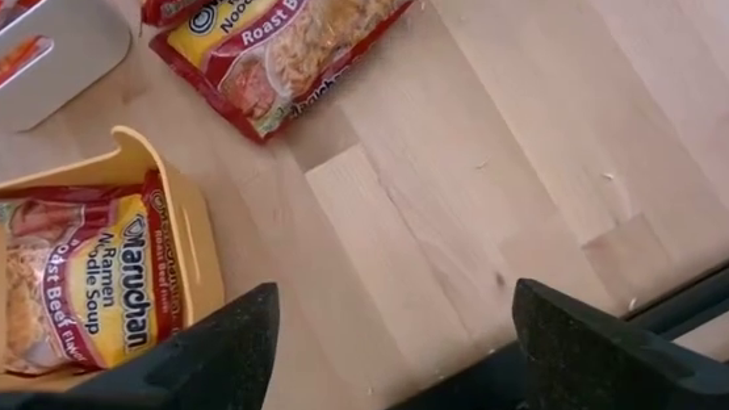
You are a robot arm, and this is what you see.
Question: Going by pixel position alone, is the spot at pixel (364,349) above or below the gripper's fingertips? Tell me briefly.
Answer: In the camera image, the spot at pixel (364,349) is below the gripper's fingertips.

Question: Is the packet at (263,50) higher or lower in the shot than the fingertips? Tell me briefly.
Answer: In the shot, the packet at (263,50) appears higher than the fingertips.

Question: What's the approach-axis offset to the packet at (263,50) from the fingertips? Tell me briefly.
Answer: Looking down the gripper's axis, the fingertips are behind the packet at (263,50) by 18.5cm.

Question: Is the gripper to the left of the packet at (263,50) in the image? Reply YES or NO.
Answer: NO

